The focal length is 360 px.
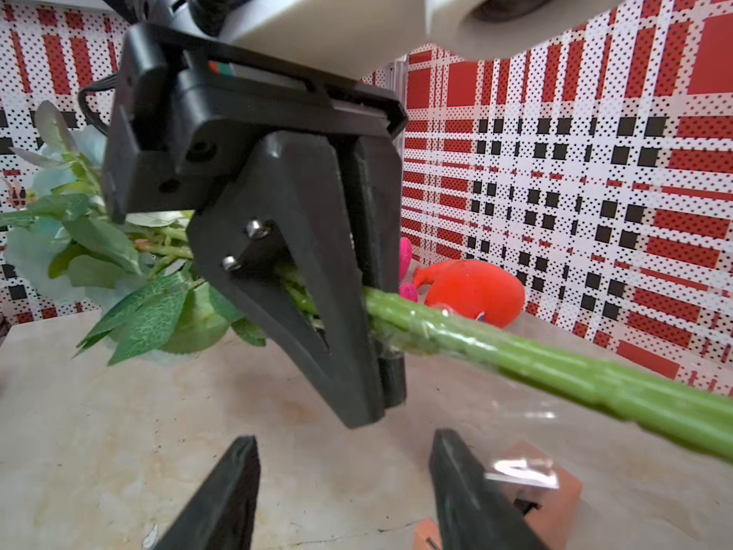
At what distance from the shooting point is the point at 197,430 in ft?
1.13

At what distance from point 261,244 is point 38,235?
0.546 feet

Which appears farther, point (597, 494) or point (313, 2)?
point (597, 494)

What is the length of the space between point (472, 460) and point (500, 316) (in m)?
0.42

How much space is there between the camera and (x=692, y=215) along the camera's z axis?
1.464 ft

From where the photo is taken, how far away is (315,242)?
9.4 cm

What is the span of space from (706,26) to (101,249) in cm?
59.8

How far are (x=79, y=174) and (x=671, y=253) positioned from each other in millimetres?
614

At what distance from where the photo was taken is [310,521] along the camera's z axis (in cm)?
27.4

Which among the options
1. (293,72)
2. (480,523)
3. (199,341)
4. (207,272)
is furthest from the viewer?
(199,341)

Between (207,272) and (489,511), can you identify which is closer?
(489,511)

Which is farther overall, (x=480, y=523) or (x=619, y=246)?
(x=619, y=246)

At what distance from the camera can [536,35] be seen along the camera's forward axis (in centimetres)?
8.2

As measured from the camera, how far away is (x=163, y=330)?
140 millimetres

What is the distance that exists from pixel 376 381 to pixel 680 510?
0.34m

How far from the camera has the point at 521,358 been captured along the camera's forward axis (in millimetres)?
80

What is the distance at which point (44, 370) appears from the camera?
0.41 m

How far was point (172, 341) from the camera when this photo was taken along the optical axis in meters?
0.15

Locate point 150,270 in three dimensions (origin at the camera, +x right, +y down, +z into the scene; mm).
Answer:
(-114, -2, 180)

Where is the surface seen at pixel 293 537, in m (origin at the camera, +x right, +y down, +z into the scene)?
(-0.054, 0.178, 0.262)

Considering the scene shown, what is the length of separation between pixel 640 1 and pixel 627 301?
0.35 meters

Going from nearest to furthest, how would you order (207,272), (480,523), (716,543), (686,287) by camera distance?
(480,523)
(207,272)
(716,543)
(686,287)

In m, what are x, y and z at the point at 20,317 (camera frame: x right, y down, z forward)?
(-0.565, 0.065, 0.540)
